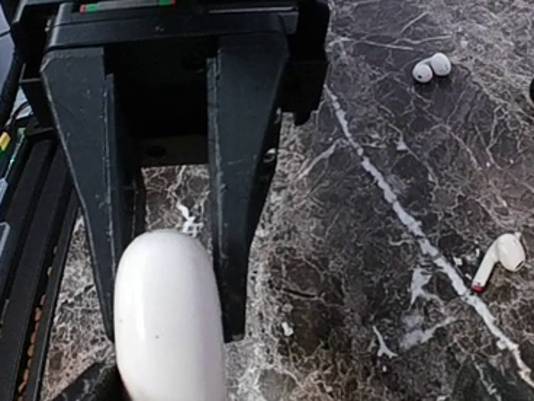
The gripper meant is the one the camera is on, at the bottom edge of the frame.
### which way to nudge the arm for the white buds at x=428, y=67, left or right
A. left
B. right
B

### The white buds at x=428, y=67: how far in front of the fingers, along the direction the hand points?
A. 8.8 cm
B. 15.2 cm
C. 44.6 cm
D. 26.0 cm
D

